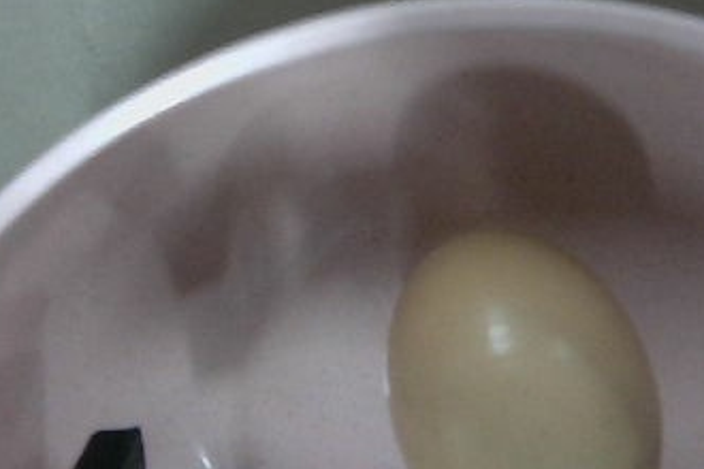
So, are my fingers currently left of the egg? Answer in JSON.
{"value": true}

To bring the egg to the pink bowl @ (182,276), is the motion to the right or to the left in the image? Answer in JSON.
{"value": "left"}

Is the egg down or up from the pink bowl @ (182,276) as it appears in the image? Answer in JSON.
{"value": "down"}

